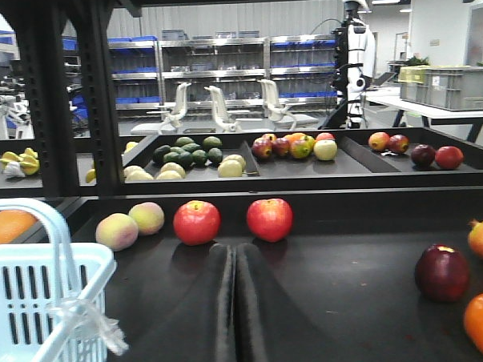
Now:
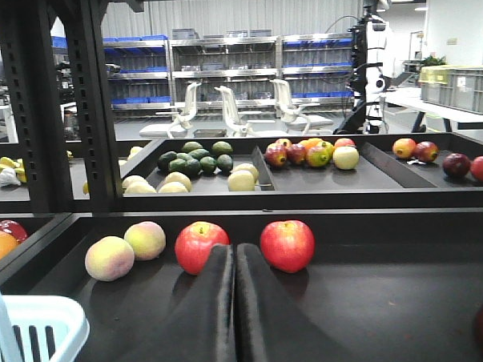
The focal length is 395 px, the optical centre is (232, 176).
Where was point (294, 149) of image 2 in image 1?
[278, 142]
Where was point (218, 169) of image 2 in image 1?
[209, 161]
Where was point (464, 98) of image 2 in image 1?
[438, 96]
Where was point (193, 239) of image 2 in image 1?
[189, 214]
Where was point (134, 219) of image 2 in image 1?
[136, 201]
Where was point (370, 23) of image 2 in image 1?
[351, 26]
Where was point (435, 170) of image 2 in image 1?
[405, 160]
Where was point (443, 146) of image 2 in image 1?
[415, 140]
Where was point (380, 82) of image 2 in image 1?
[360, 82]
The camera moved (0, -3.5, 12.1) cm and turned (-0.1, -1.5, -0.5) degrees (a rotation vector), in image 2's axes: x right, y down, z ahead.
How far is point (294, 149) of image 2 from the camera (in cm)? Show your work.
Same point in image 1: (278, 142)
Lens distortion: small
Without the rotation = (278, 142) rotated by (0.1, 1.5, 0.5) degrees = (289, 142)
Disparity in y = 142 - 149 = -7 px, too small to triangulate
Depth by eye ≈ 140.5 cm
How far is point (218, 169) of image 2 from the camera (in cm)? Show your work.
Same point in image 1: (209, 161)
Lens distortion: small
Without the rotation = (209, 161) rotated by (0.1, 1.5, 0.5) degrees = (219, 160)
Disparity in y = 160 - 169 = -9 px, too small to triangulate
Depth by eye ≈ 140.2 cm
